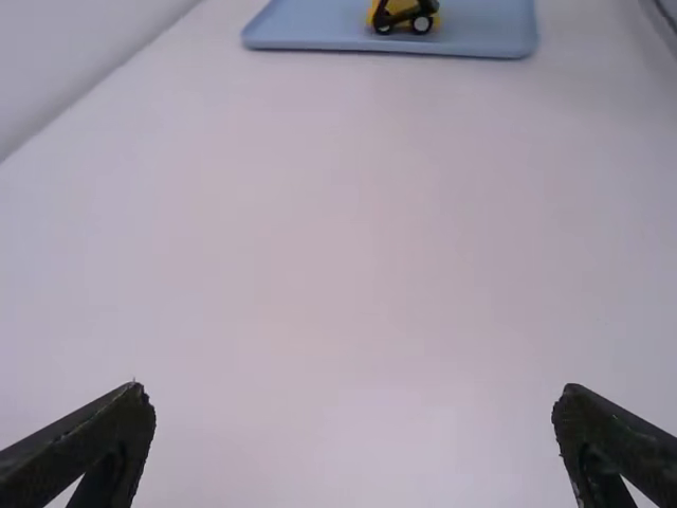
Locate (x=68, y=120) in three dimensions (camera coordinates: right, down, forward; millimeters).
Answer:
(-308, -152, 450)

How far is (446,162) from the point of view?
1.171 ft

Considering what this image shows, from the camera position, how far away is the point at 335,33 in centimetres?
55.1

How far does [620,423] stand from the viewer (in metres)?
0.07

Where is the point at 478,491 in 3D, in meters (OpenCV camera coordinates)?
(0.062, 0.111, 0.194)

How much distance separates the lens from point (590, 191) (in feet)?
1.06

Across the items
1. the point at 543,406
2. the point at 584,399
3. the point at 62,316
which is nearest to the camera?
the point at 584,399

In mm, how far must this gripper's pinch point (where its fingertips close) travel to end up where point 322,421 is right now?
137

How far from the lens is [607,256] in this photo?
0.28m

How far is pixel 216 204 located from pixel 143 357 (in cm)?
13.8

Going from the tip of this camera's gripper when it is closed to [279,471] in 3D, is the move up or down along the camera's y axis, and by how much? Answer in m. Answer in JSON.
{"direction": "down", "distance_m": 0.072}

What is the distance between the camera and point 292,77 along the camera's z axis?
478 millimetres

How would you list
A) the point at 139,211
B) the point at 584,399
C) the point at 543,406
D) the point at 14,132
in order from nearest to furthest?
the point at 584,399, the point at 543,406, the point at 139,211, the point at 14,132

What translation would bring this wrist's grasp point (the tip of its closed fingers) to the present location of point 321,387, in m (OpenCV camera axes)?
(-0.016, 0.039, 0.138)

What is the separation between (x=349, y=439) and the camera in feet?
0.70

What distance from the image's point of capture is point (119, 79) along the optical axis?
506mm

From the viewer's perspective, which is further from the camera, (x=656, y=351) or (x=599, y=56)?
(x=599, y=56)

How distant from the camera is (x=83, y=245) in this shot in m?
0.32

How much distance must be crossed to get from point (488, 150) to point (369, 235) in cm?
14.5

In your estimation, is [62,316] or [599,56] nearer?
[62,316]

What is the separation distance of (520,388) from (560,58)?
1.352 ft

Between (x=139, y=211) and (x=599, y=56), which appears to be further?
(x=599, y=56)

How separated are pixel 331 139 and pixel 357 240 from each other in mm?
134

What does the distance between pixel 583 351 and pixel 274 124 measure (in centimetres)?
33.3

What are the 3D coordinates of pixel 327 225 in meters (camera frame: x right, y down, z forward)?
(-0.015, -0.024, 0.316)

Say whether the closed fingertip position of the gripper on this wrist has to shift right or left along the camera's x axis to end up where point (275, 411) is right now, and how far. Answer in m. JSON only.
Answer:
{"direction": "left", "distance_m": 0.040}

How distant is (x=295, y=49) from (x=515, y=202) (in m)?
0.37
